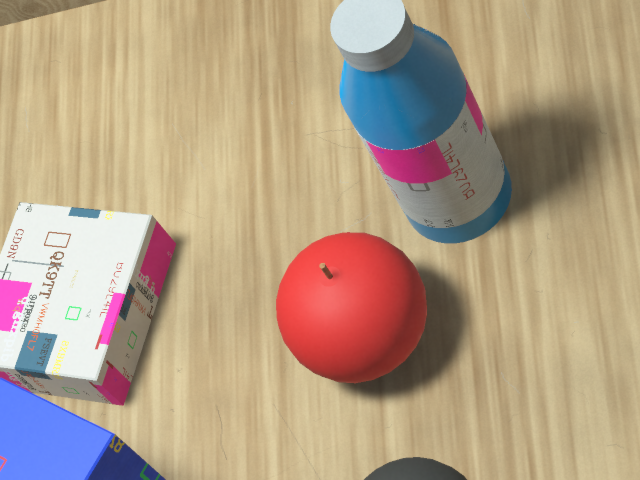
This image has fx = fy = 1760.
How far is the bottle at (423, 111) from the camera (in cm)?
71.9
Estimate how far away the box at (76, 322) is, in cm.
80.6
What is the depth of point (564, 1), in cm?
82.2
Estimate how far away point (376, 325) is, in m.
0.72
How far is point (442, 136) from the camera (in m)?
0.71
